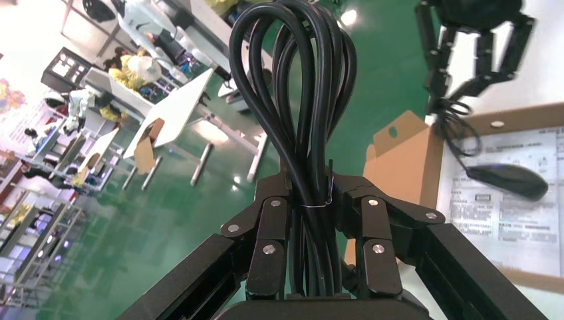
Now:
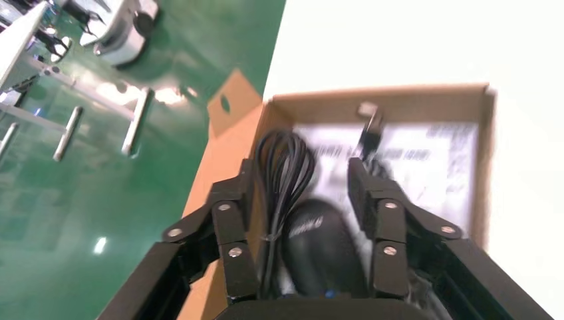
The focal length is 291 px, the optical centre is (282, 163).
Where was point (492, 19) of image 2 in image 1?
out of view
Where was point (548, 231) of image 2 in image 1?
out of view
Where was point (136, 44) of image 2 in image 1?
hidden
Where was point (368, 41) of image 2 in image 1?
[501, 95]
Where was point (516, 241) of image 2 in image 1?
out of view
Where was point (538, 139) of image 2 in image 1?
out of view
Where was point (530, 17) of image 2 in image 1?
out of view
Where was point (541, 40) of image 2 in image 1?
out of view
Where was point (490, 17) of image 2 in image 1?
out of view
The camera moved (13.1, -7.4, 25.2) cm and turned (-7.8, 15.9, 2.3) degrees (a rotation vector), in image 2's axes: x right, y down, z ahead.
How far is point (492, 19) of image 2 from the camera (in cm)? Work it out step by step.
In image 1: out of view, so can't triangulate
Depth ≈ 23.2 cm
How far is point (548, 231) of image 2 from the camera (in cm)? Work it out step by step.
In image 1: out of view, so can't triangulate
Depth ≈ 17.6 cm
